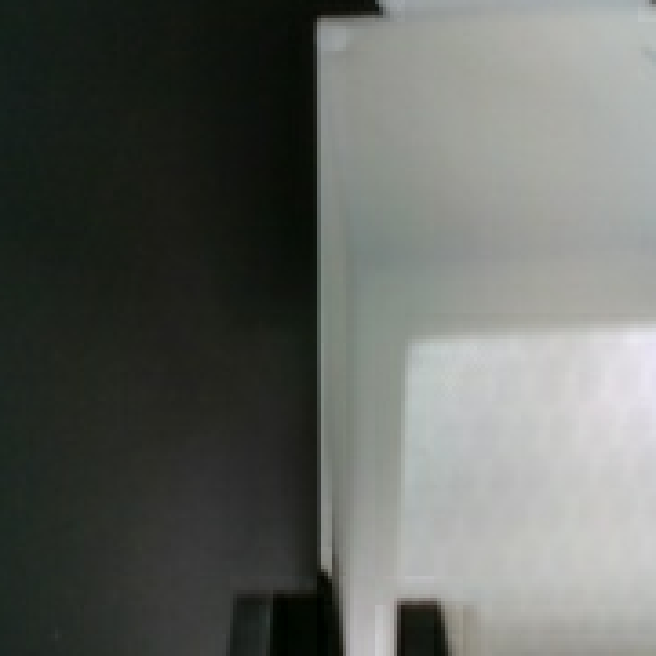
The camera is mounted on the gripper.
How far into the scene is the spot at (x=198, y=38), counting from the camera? The spot at (x=198, y=38) has a depth from the camera of 3.3 in.
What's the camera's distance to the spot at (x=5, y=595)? The spot at (x=5, y=595) sits 4.3 in from the camera.
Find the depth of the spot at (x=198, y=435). The spot at (x=198, y=435) appears at a camera distance of 4.0 in.
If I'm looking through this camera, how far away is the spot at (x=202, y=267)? From the lens, the spot at (x=202, y=267) is about 3.7 in away.
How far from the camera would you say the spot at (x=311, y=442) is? The camera sees the spot at (x=311, y=442) at a depth of 4.2 in.
